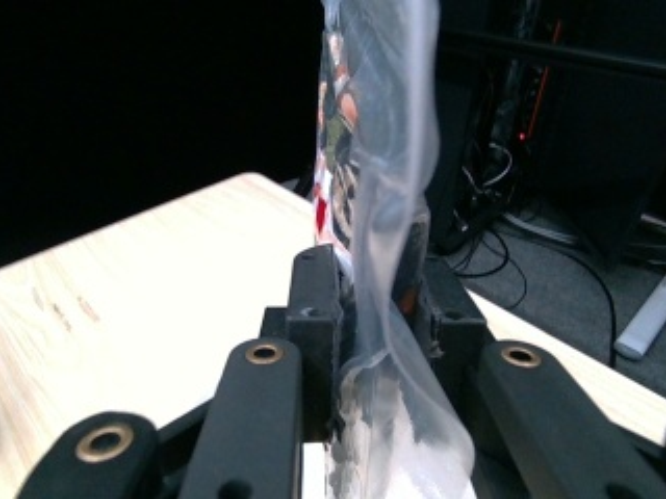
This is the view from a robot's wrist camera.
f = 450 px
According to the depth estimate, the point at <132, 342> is 429 millimetres from the camera.
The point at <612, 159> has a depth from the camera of 1367 millimetres.
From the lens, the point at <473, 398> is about 75 millimetres away.
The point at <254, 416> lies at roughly 57 millimetres from the camera.
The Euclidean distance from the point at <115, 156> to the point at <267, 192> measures 420 millimetres.
